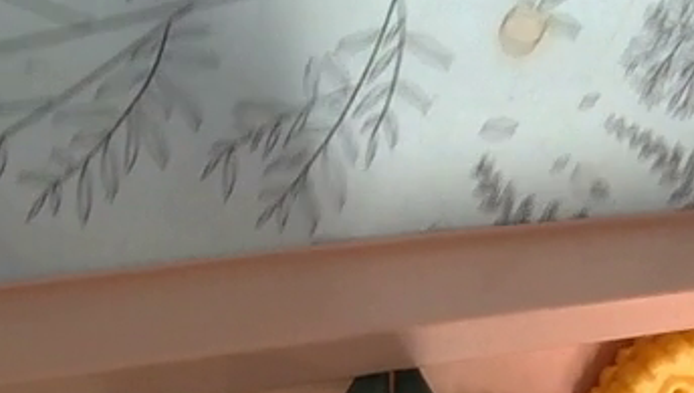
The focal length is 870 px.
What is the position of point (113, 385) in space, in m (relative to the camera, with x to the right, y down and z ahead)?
(-0.032, 0.026, 0.119)

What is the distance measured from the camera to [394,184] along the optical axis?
0.529 ft

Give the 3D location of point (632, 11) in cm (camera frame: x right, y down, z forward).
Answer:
(5.5, -3.5, 16.5)

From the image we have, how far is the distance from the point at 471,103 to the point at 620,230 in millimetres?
38

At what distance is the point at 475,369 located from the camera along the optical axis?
0.511ft

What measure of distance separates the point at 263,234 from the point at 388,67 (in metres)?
0.037

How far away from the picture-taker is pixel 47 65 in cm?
14.6

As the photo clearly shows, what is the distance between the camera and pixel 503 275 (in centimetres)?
14.5

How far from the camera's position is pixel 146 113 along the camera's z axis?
0.151 metres

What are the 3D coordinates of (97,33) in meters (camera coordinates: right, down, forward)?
(-0.040, -0.026, 0.147)

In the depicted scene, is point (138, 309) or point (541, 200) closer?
point (138, 309)

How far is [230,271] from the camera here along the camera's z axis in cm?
15.1

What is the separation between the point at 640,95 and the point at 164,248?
0.312 feet

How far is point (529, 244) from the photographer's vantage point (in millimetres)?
159

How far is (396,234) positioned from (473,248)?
0.015 m

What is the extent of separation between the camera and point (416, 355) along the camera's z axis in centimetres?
12.9

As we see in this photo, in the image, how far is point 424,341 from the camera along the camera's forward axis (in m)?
0.129

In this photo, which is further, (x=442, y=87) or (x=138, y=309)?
(x=442, y=87)

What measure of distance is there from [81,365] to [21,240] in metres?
0.038

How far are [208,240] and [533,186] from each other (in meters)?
0.062

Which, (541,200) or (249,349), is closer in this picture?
(249,349)
